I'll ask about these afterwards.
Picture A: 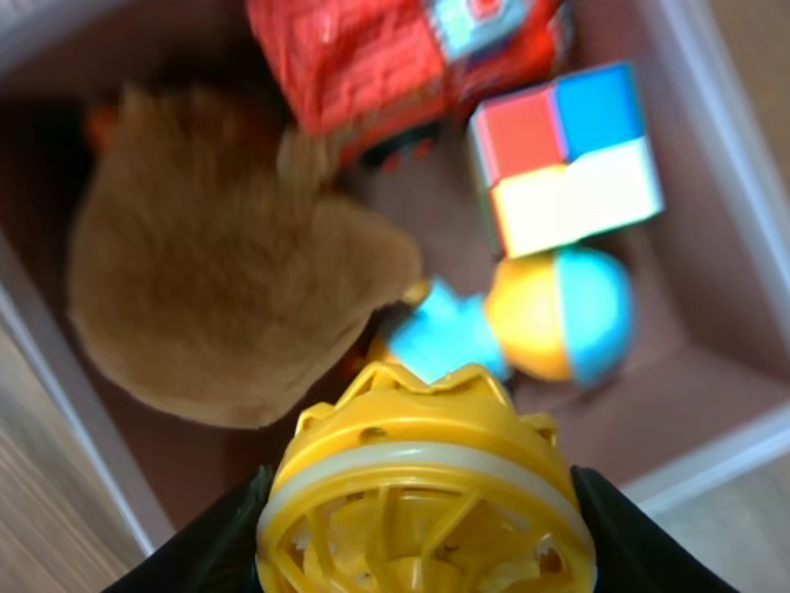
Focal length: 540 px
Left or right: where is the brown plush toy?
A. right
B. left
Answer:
B
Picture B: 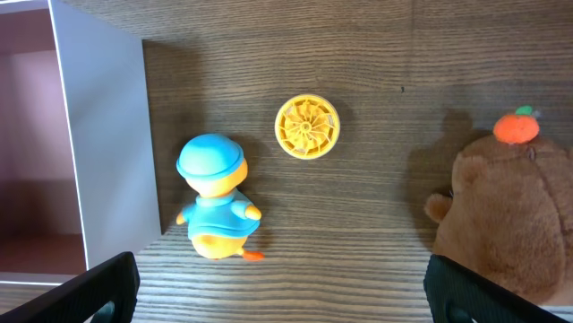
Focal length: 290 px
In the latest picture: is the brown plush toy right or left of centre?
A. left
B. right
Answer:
B
